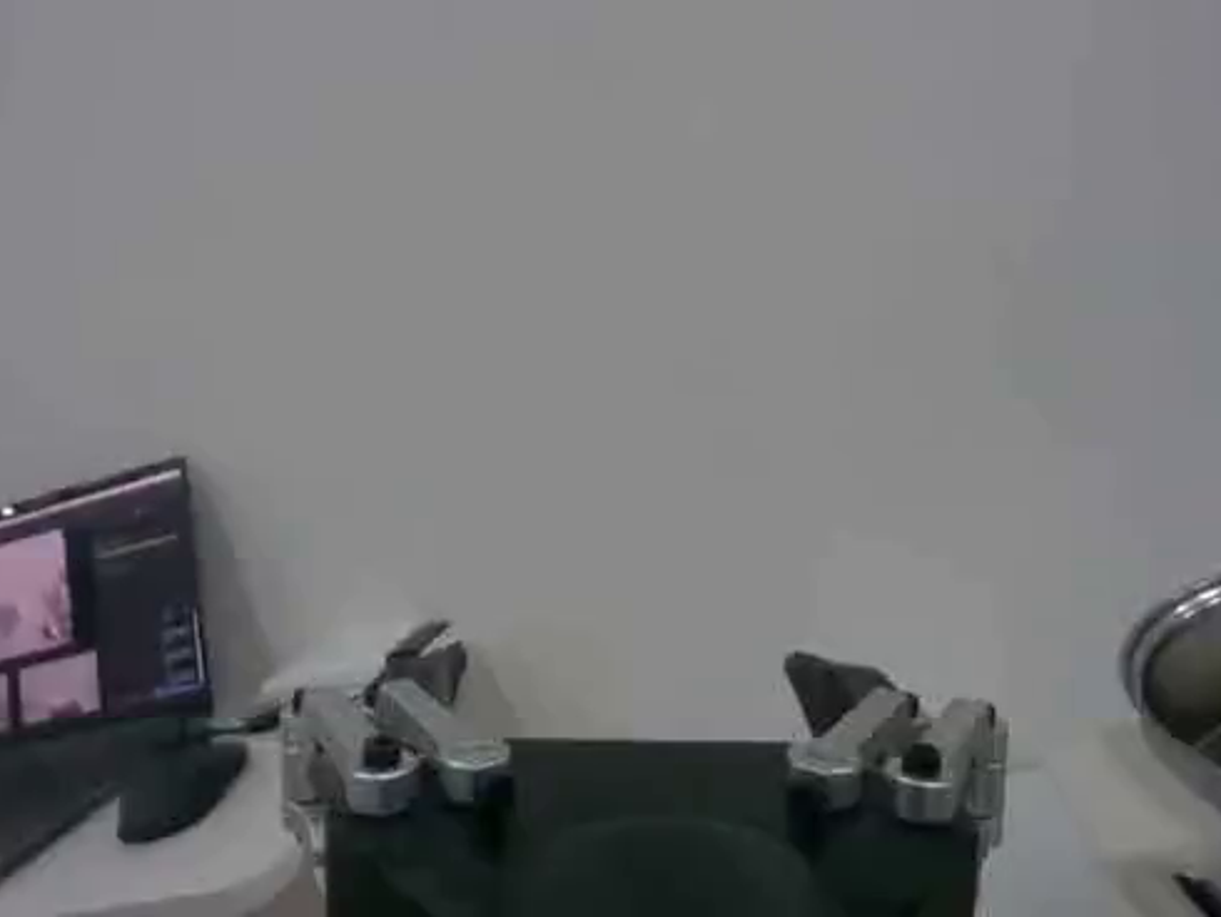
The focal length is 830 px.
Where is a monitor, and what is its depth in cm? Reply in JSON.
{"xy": [58, 631], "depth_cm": 84.1}
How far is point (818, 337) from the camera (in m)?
0.67
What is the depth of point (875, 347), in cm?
66.3
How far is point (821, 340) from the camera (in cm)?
67.2
